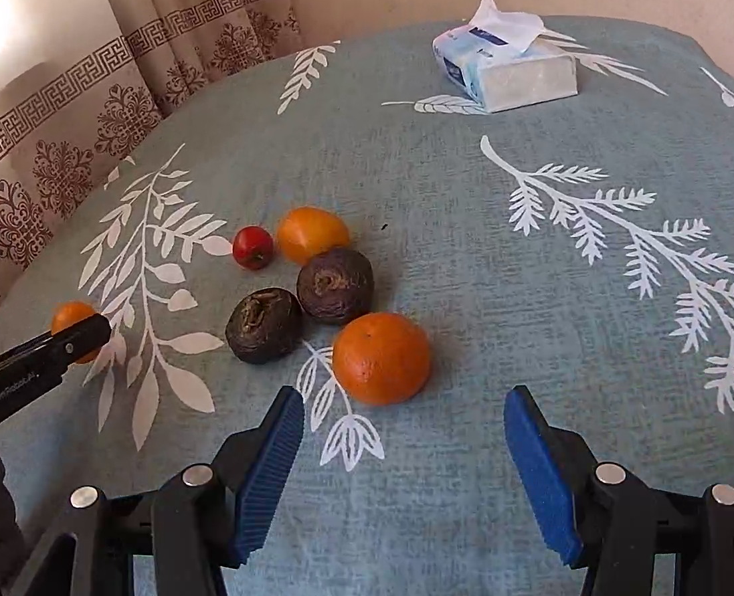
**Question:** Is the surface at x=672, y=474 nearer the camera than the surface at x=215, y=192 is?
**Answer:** Yes

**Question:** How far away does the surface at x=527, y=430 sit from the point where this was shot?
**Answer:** 3.6 inches

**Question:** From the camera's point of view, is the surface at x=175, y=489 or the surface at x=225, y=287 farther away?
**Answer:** The surface at x=225, y=287

